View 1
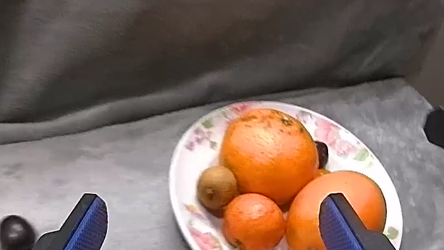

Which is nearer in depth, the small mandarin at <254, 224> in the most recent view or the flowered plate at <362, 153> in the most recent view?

the small mandarin

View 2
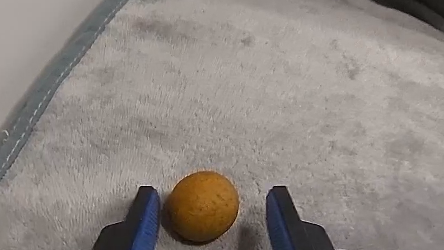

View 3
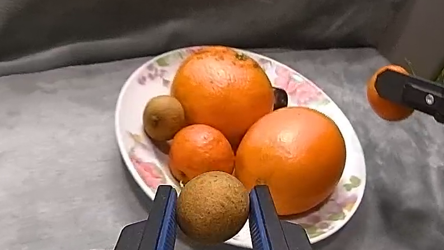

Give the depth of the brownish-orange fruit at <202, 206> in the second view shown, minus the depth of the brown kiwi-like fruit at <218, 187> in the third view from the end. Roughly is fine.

-10 cm

